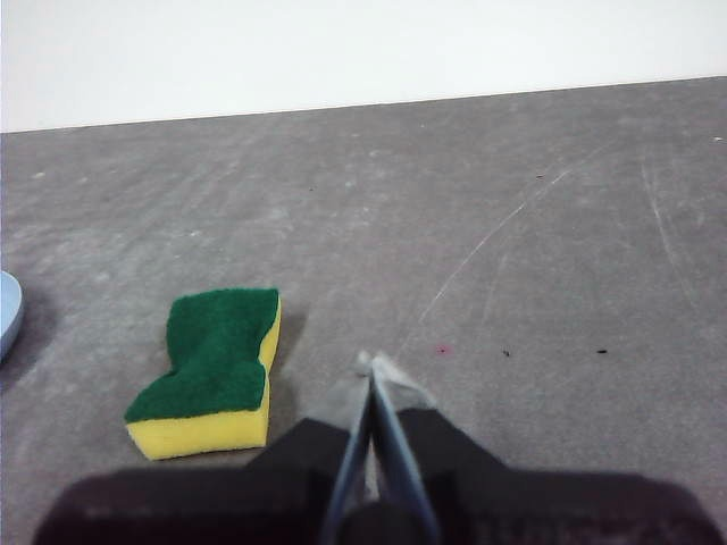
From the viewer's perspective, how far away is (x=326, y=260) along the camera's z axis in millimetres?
409

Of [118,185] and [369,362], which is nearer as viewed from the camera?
[369,362]

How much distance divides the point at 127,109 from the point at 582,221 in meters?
0.699

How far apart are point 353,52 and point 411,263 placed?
449 millimetres

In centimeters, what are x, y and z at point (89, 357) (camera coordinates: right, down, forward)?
(-18.7, 5.7, 33.9)

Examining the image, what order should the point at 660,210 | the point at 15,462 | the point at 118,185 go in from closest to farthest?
the point at 15,462 → the point at 660,210 → the point at 118,185

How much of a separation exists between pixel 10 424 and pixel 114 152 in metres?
0.486

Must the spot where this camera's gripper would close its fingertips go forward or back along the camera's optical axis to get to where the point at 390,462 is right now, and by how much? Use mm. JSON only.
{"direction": "back", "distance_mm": 33}

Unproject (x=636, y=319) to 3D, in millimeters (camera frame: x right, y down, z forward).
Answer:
(162, 30, 316)

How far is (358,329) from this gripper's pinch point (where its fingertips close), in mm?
202

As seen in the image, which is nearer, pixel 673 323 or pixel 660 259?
pixel 673 323

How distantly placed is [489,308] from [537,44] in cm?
50.8

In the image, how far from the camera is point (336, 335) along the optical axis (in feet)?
1.094

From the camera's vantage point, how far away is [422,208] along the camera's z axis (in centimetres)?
46.9

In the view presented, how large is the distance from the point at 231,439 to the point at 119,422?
0.255 feet

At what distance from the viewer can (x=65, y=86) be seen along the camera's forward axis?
783 millimetres

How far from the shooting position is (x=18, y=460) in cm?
27.3

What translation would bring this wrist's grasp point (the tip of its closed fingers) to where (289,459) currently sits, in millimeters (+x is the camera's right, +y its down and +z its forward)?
(-13, 4, -52)

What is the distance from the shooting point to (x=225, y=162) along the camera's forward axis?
0.618m

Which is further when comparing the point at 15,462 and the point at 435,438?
the point at 15,462

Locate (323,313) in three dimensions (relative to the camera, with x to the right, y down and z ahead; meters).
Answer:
(-0.034, 0.030, 0.353)

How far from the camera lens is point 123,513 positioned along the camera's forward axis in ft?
0.172

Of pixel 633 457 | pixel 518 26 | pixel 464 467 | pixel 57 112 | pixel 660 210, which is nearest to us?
pixel 464 467

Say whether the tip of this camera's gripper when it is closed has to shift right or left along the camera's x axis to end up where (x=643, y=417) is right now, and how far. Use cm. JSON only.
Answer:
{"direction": "right", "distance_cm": 13.5}

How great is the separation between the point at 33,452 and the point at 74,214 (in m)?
0.326

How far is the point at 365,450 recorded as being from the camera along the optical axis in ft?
0.392

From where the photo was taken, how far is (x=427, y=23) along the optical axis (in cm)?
69.2
